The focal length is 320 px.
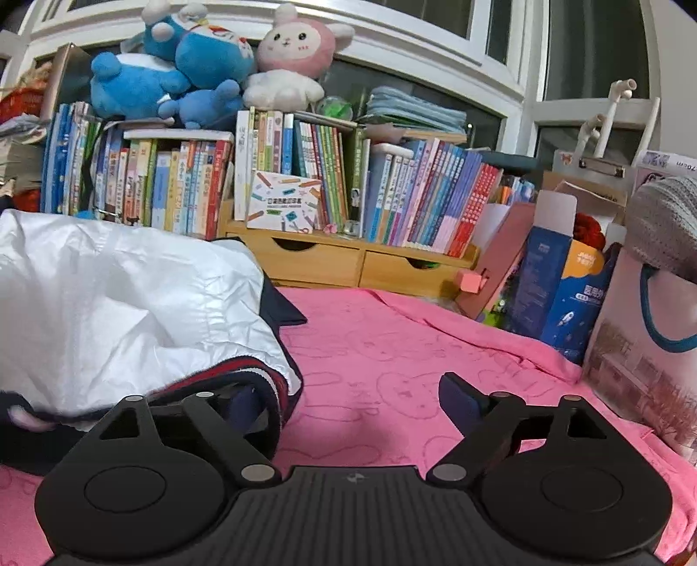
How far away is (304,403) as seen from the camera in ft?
0.86

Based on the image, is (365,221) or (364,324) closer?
(364,324)

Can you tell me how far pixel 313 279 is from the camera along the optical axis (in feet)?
1.77

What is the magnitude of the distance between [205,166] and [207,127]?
7.0cm

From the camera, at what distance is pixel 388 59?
0.59m

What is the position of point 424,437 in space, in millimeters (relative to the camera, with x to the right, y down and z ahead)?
(56, 113, 247)

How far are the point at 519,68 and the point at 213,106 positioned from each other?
787 millimetres

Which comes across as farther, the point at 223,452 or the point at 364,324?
the point at 364,324

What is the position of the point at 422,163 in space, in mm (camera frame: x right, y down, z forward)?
(121, -249, 549)

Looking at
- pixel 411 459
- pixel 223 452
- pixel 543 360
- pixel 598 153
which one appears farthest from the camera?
pixel 598 153

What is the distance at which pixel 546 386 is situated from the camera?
0.35 metres

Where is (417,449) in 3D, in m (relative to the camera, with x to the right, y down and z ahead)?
(0.048, 0.116, 0.233)

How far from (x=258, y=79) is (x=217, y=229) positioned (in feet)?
0.97

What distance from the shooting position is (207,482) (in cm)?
4.9

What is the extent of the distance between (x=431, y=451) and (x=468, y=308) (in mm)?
352

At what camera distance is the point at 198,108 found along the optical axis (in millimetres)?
420

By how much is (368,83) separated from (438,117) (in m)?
0.18

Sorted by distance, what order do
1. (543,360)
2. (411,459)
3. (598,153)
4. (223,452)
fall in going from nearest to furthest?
1. (223,452)
2. (411,459)
3. (543,360)
4. (598,153)

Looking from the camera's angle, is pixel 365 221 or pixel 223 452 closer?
pixel 223 452

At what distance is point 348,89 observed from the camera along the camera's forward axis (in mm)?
606

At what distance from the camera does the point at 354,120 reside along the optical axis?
0.59 metres

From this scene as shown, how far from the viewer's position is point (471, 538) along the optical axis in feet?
0.12

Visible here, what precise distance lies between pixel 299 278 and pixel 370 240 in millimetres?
146
